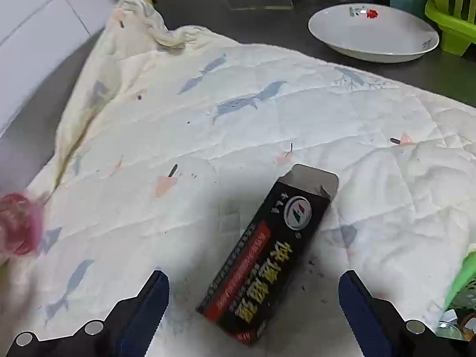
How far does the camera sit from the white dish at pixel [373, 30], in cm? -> 30.5cm
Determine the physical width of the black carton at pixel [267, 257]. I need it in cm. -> 4.2cm
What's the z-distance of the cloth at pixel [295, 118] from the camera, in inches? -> 9.5in
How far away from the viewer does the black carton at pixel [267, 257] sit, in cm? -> 16.4cm
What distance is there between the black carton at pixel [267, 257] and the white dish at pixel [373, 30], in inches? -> 14.6in
